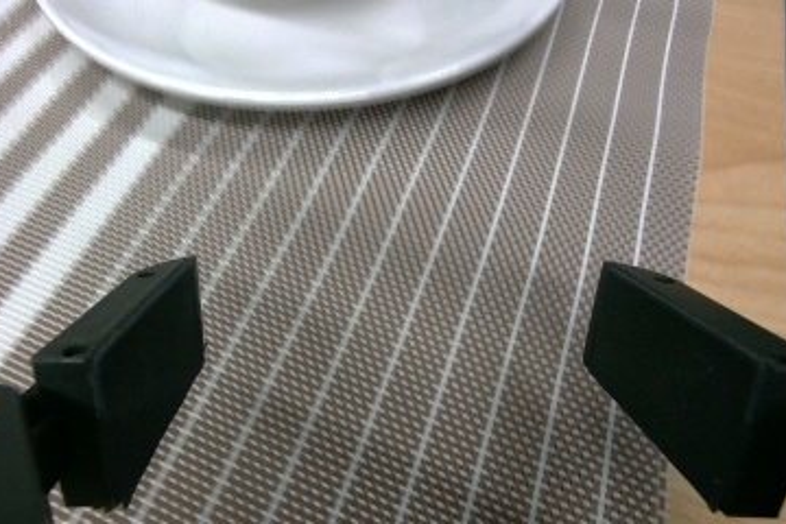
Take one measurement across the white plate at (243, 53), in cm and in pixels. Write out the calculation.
Real span ≈ 12.4 cm
Opposite edges: (88, 54), (505, 54)
Span in the image = 505 - 88 = 417 px
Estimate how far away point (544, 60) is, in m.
0.162
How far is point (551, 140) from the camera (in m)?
0.145
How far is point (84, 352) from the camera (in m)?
0.061
